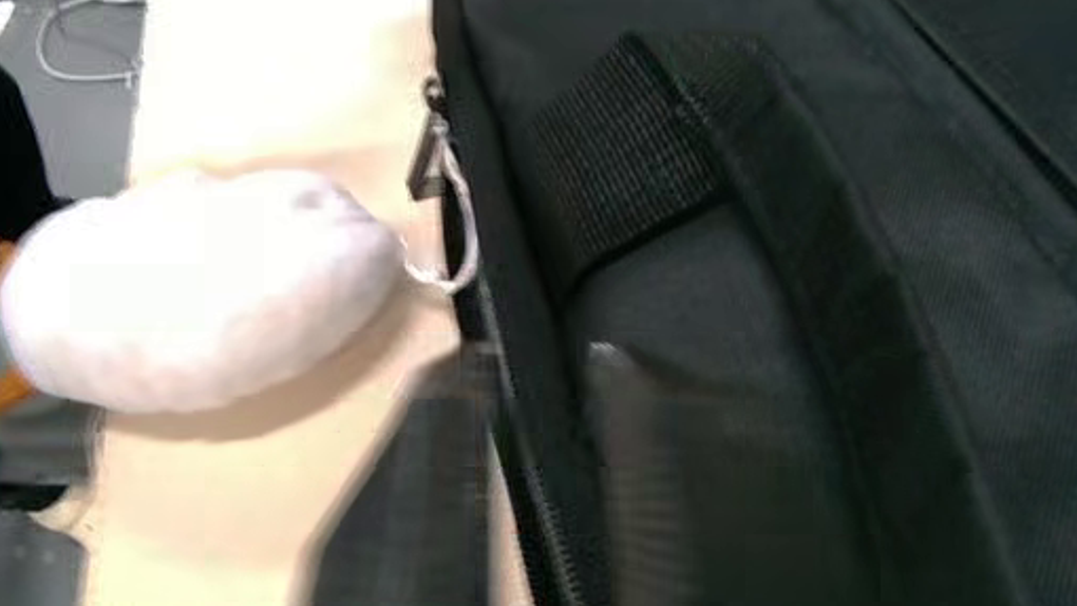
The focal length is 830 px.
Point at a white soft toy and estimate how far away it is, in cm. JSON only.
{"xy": [186, 292], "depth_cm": 20.0}
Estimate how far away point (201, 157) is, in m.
0.24
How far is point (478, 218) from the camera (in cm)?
18.2
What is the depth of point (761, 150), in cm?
13.8
